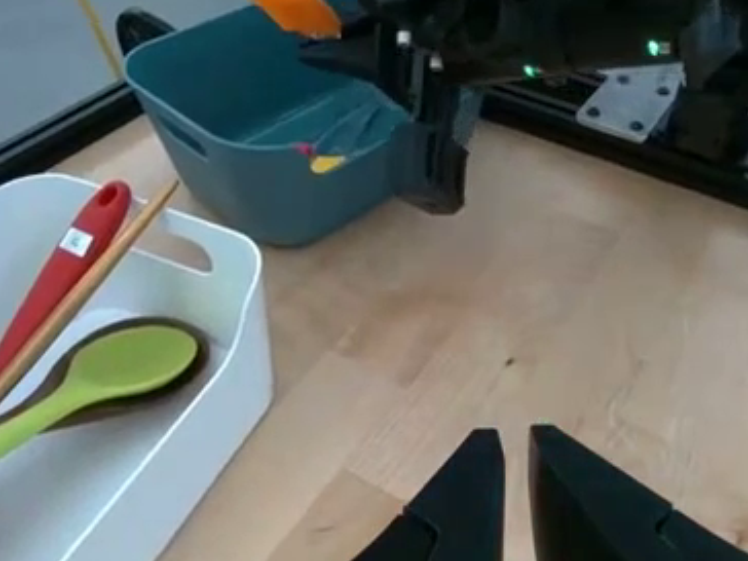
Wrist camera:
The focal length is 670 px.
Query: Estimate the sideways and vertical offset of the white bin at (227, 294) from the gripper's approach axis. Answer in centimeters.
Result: Left: 11.0 centimeters and down: 3.1 centimeters.
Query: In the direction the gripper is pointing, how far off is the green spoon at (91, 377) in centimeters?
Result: Around 16.0 centimeters.
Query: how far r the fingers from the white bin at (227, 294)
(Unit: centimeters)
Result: Around 22.5 centimeters.
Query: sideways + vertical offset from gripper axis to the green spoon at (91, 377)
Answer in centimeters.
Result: Left: 16.0 centimeters and down: 5.7 centimeters.
